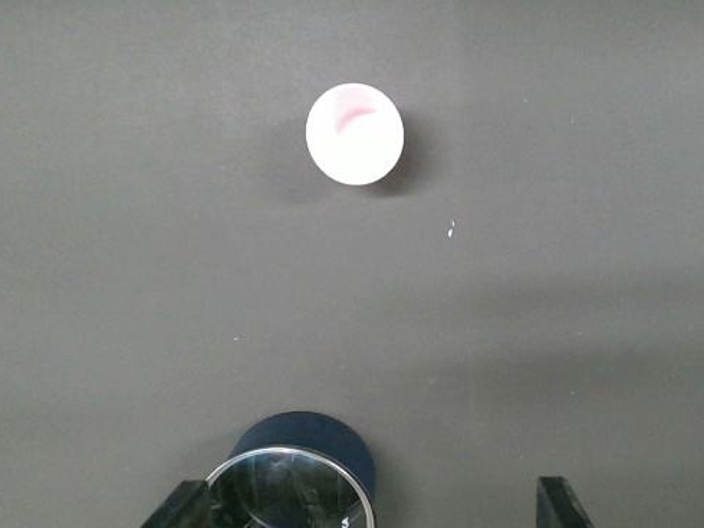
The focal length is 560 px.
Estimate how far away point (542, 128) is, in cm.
50.8
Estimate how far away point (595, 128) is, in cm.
50.7
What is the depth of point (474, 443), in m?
0.59
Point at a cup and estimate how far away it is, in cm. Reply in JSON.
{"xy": [355, 134], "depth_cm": 47.7}
